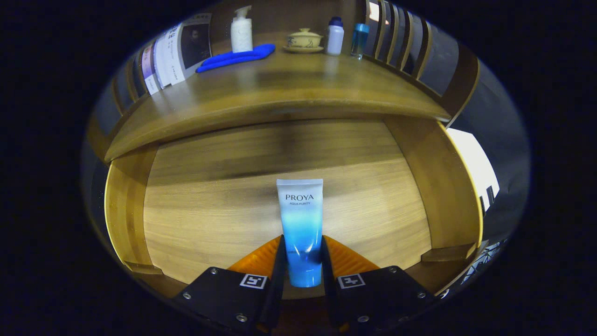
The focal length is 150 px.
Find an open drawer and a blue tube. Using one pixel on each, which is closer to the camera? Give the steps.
Open drawer: at (196, 205), depth ≈ 17.5 cm
Blue tube: at (301, 224), depth ≈ 12.3 cm
Compare the depths: 12.3 < 17.5
Closer: blue tube
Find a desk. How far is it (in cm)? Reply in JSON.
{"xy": [280, 93], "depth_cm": 11.4}
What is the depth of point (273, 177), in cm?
20.5
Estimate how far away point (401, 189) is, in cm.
20.1
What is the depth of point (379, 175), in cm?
21.3
